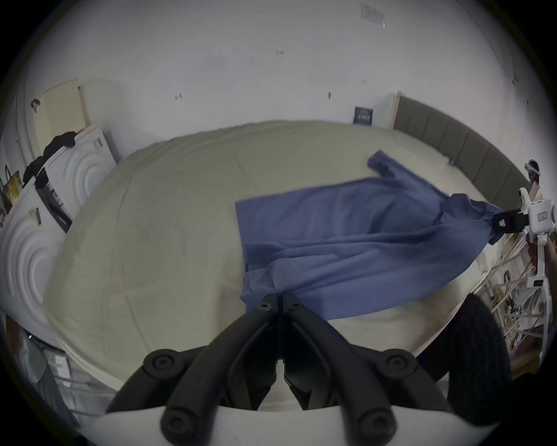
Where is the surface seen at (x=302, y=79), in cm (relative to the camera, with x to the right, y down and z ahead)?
(15.0, -90.8, 77.2)

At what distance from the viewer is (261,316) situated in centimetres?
7.9

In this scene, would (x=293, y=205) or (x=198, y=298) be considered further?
(x=293, y=205)

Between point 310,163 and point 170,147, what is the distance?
709 millimetres

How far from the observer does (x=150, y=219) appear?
0.33m

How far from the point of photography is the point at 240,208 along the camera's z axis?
0.34 m

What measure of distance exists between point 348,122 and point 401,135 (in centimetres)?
40.4

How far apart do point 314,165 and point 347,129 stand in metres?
0.54

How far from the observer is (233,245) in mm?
287

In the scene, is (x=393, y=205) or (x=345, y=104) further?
(x=345, y=104)

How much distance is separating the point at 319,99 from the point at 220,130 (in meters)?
0.68

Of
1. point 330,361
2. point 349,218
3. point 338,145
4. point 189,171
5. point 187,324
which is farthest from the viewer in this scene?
point 338,145

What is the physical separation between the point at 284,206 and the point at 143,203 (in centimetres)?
40.7

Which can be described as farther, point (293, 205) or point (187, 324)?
point (293, 205)

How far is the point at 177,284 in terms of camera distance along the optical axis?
232 millimetres

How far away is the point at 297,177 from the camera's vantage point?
42.4cm

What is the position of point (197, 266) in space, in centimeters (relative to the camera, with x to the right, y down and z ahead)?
(-14.0, 7.4, 25.7)

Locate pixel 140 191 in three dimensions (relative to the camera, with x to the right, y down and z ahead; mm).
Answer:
(-459, -108, 416)

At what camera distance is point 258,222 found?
0.32 meters

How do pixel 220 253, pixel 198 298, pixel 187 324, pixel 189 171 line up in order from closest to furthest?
pixel 187 324 < pixel 198 298 < pixel 220 253 < pixel 189 171

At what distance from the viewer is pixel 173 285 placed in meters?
0.23

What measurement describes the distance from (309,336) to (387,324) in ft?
0.71

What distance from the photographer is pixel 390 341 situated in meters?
0.17
